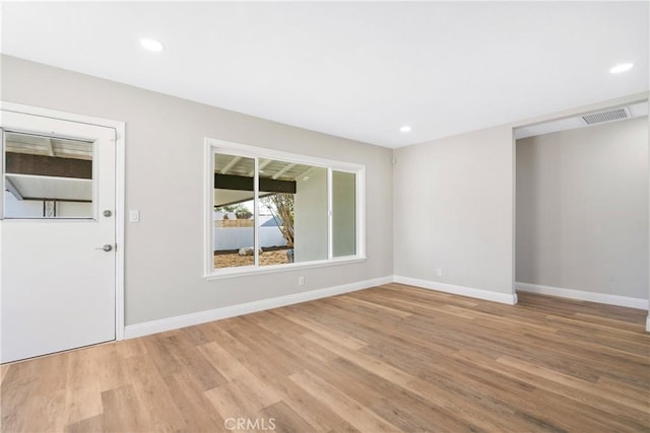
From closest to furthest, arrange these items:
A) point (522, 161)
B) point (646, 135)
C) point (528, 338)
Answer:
point (528, 338), point (646, 135), point (522, 161)

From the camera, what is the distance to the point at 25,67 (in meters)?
2.56

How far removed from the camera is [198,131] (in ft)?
11.4

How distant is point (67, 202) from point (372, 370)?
3.15m

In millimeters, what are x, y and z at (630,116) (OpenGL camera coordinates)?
(4072, 1341, -3904)

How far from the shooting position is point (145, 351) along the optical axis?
271 centimetres

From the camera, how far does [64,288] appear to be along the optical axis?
2.69m

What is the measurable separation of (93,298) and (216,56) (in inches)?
100

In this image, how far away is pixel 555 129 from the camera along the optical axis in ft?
14.9

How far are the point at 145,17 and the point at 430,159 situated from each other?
447 centimetres

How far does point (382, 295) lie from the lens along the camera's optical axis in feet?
15.6

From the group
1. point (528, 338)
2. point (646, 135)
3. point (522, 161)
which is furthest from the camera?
point (522, 161)

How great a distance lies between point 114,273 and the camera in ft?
9.59

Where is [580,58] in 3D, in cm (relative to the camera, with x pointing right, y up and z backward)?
(221, 137, -254)

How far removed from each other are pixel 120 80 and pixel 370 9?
8.35 ft

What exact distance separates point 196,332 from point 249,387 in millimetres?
1344

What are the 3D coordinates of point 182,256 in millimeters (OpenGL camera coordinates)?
(-1623, -450, -3328)

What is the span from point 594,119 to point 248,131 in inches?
185

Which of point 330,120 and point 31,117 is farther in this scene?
point 330,120

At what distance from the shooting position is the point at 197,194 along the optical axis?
346 cm

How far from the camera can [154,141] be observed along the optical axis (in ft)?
10.4

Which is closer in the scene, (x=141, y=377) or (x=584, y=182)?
(x=141, y=377)

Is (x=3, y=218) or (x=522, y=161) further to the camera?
(x=522, y=161)
